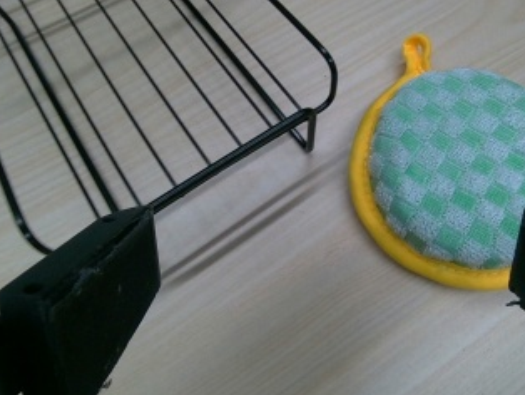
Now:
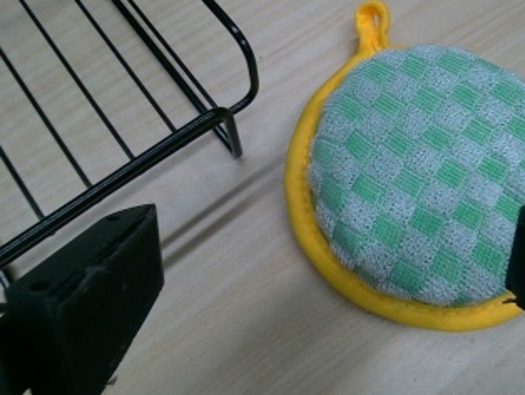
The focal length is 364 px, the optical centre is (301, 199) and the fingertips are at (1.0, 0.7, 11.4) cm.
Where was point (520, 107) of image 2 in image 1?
out of view
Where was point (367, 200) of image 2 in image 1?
[416, 182]
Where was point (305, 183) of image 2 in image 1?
[366, 170]
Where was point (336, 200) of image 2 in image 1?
[394, 180]
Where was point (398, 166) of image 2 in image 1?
[441, 157]
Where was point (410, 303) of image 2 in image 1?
[450, 266]
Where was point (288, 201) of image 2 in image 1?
[351, 186]
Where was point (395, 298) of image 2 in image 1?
[438, 261]
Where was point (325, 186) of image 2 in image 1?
[384, 170]
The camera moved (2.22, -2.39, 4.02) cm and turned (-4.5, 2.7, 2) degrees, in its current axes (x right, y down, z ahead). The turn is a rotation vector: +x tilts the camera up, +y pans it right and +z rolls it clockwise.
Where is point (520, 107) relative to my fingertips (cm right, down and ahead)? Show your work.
Match in image 1: out of view, so can't triangulate
Depth by eye ≈ 14.3 cm
Right of the camera = (x - centre x) · depth / focal length = (520 - 301) · 14.3 / 364 = 8.6 cm
Down from the camera = (y - centre y) · depth / focal length = (107 - 199) · 14.3 / 364 = -3.6 cm
From the fingertips = (right, down, depth) - fingertips = (8.6, -3.6, 14.3) - (1.0, 0.7, 11.4) = (7.6, -4.3, 2.9) cm
Between the fingers? no
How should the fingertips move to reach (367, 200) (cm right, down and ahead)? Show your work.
Match in image 1: (416, 182)
Lens distortion: small
With the camera's turn undone = (416, 182) rotated by (4.5, -2.7, -2) degrees = (397, 150)
Shift in y = 150 - 200 = -50 px
Pixels from centre = 150 - 199 = -49 px
Depth = (focal length · move down - pixels from centre · move ahead) / shift = (364 · (-2.39) - (-49) · 4.02) / (-50) = (-869.96 - (-196.98)) / (-50) = -672.98 / (-50) = 13.5 cm
Right of the camera = (x - centre x) · depth / focal length = (367 - 301) · 13.5 / 364 = 2.4 cm
Down from the camera = (y - centre y) · depth / focal length = (200 - 199) · 13.5 / 364 = 0.0 cm
From the fingertips = (right, down, depth) - fingertips = (2.4, 0.0, 13.5) - (1.0, 0.7, 11.4) = (1.4, -0.7, 2.1) cm
Between the fingers? no
